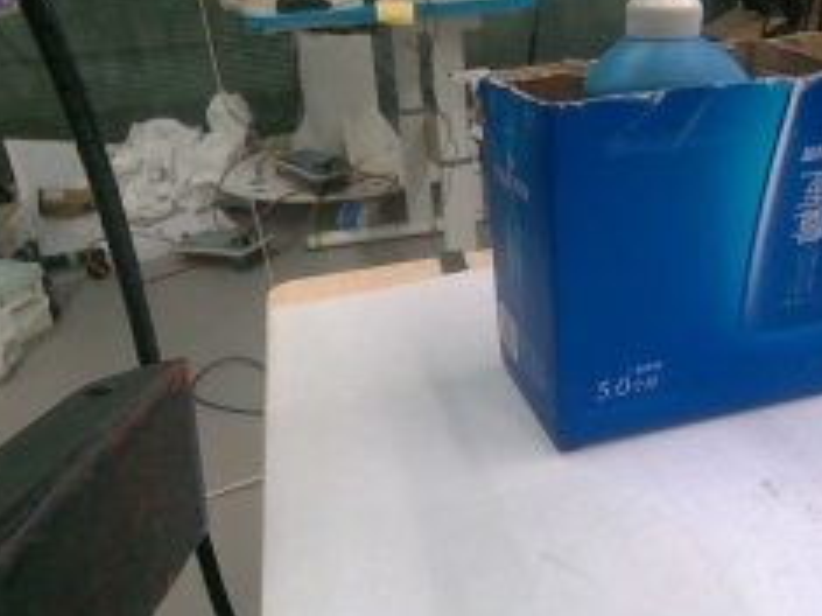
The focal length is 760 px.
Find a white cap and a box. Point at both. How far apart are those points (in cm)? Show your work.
White cap: at (662, 19), depth: about 43.2 cm
Box: at (750, 229), depth: about 42.5 cm
Offset across the image: about 13.0 cm
Depth offset = 43.2 - 42.5 = 0.7 cm
Distance = sqrt(offset across the image^2 + depth offset^2) = sqrt(13.0^2 + 0.7^2) = 13.0 cm
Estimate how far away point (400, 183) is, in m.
3.280
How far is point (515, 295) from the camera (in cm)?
47.8
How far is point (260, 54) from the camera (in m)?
3.293
